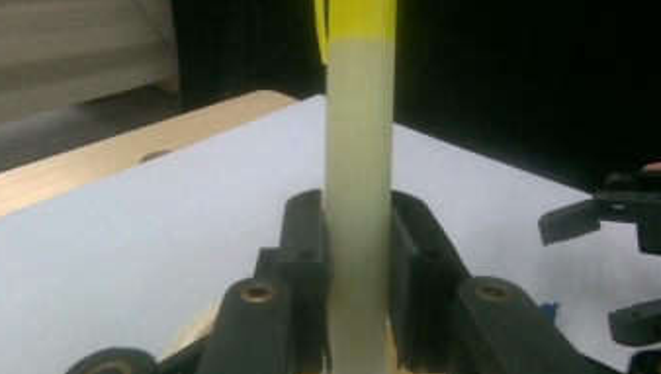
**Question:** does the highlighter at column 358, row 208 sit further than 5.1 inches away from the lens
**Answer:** no

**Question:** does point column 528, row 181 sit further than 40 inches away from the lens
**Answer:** no

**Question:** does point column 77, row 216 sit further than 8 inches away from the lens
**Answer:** yes

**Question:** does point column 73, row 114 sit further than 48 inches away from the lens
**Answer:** yes

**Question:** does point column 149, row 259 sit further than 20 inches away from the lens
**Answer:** no

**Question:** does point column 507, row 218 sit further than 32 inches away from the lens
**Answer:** no

